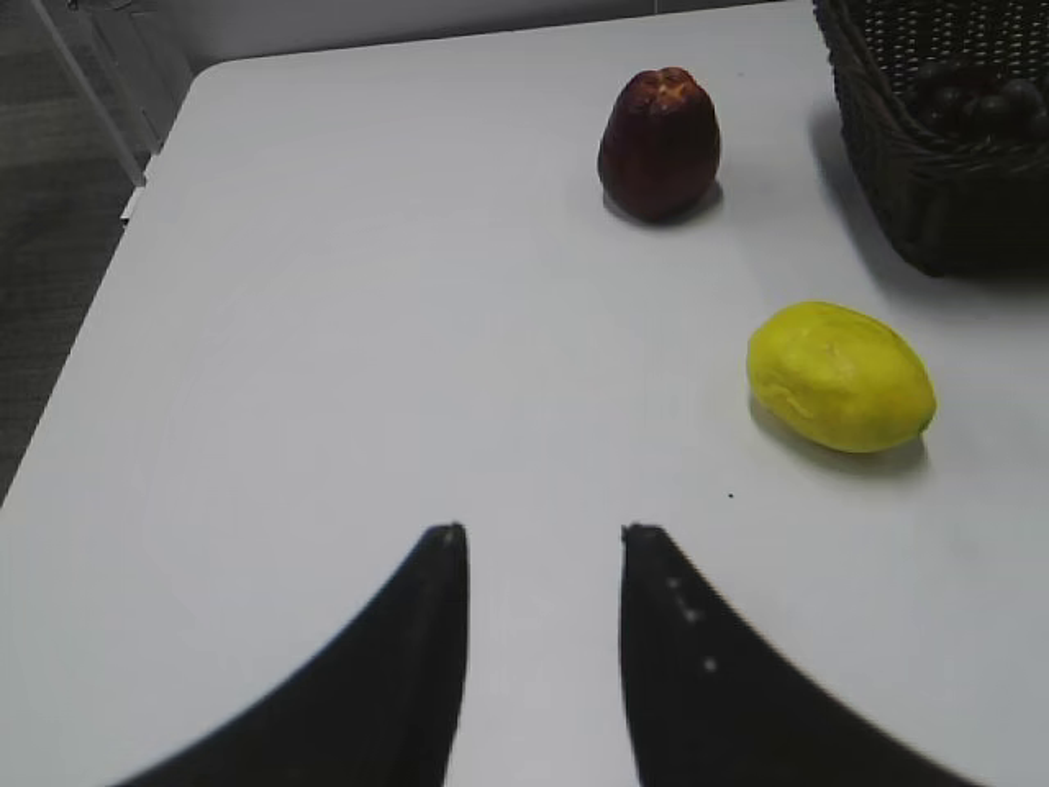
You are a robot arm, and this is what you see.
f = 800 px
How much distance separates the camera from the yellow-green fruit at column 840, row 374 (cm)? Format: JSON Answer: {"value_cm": 33.2}
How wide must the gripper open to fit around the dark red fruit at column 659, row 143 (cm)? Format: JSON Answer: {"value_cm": 6.6}
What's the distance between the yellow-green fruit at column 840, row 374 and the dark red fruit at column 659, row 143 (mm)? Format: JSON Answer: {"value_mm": 169}
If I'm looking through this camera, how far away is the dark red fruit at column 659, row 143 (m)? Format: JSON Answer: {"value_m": 0.434}
